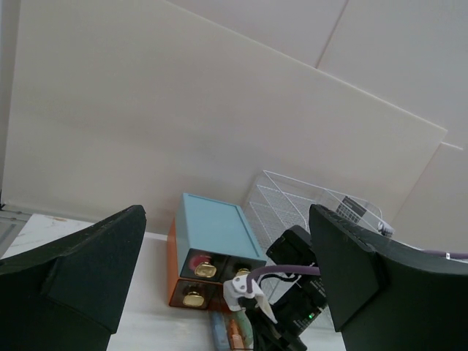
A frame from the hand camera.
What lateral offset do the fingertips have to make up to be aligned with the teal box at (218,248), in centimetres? 2.8 cm left.
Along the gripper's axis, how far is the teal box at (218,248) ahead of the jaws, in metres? 0.163 m.
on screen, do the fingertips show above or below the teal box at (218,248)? Above.
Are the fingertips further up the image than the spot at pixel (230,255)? Yes.
